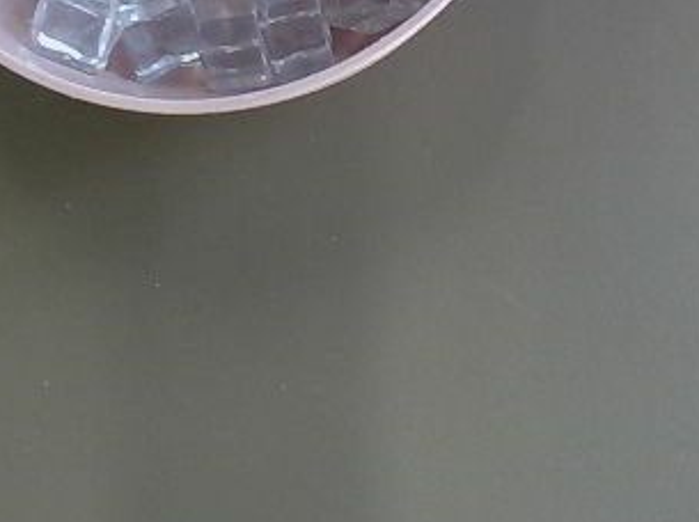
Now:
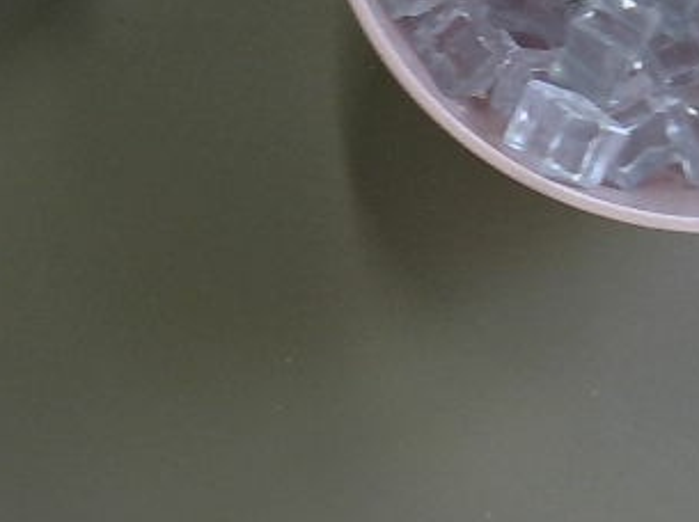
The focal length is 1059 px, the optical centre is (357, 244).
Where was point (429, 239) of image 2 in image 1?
[34, 125]
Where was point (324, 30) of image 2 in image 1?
out of view
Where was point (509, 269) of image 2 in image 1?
[101, 161]
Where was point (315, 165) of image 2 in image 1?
out of view
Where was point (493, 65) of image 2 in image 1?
out of view
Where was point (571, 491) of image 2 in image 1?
[126, 371]
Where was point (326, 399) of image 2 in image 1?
out of view
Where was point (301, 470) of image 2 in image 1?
out of view
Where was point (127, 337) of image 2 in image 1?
out of view
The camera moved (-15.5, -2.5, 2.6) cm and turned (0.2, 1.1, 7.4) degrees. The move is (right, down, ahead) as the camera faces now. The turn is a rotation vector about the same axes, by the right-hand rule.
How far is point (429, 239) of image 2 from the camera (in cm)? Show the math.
In image 1: (34, 125)
Lens distortion: small
With the camera's turn undone = (34, 125) rotated by (-0.2, -1.1, -7.4) degrees = (-1, 172)
Shift in x = -1 − 429 = -430 px
Pixels from centre = -1 − 357 = -358 px
Depth = (focal length × move right − pixels from centre × move ahead) ÷ shift = (1059 × (-15.5) − (-358) × 2.6) ÷ (-430) = (-16414.5 − (-930.8)) ÷ (-430) = -15483.7 ÷ (-430) = 36.0 cm
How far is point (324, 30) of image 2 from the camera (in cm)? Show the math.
In image 1: out of view, so can't triangulate
Depth by eye ≈ 36.6 cm
